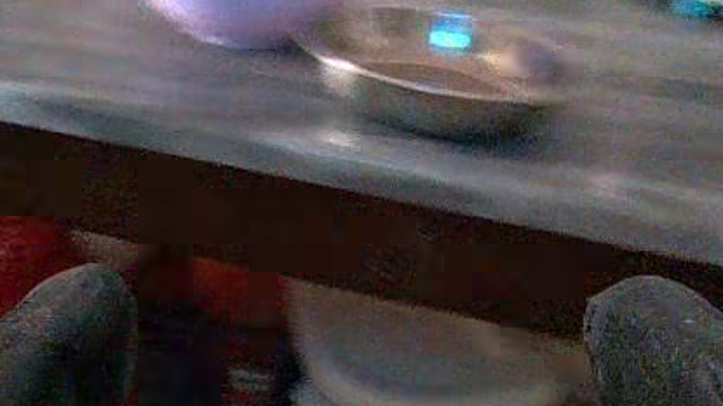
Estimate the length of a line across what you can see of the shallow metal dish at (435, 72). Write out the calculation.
Actual size ≈ 12.1 cm
Opposite edges: (315, 59), (561, 87)
Apparent size = √((561 - 315)² + (87 - 59)²) = 248 px
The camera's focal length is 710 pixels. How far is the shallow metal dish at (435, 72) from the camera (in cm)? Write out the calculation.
Depth = focal length × actual size / apparent size = 710 × 12.1 / 248 = 34.6 cm
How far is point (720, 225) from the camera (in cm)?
28.8
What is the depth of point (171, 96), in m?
0.323
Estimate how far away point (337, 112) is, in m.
0.330
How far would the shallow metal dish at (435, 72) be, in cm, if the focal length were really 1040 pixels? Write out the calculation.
Depth = focal length × actual size / apparent size = 1040 × 12.1 / 248 = 50.7 cm
